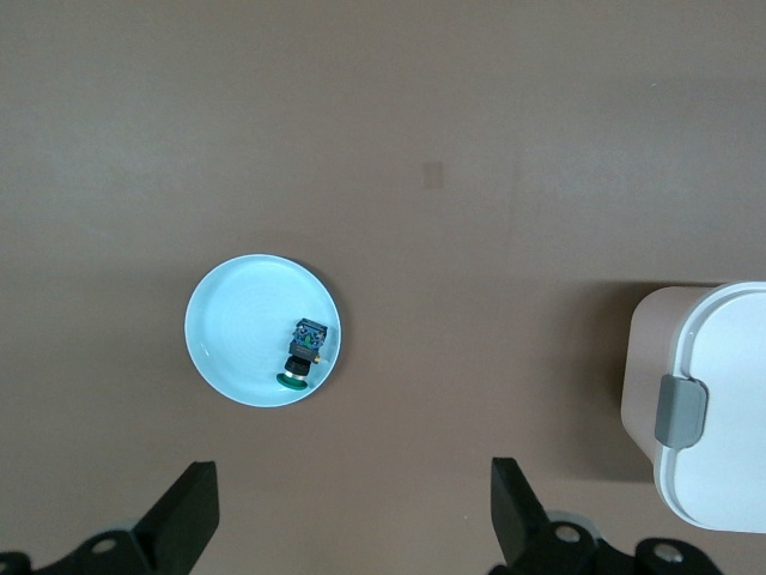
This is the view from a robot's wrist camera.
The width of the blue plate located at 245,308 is 18.3 centimetres.
